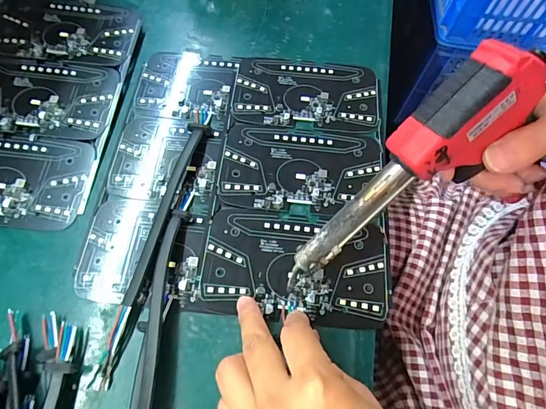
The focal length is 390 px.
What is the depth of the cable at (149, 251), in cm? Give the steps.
Edges: (207, 113), (98, 390)
Actual size ≈ 22.3 cm
Size in the image = √((207 - 98)² + (390 - 113)²) = 298 px
Distance = focal length × actual size / size in the image = 390 × 22.3 / 298 = 29.2 cm
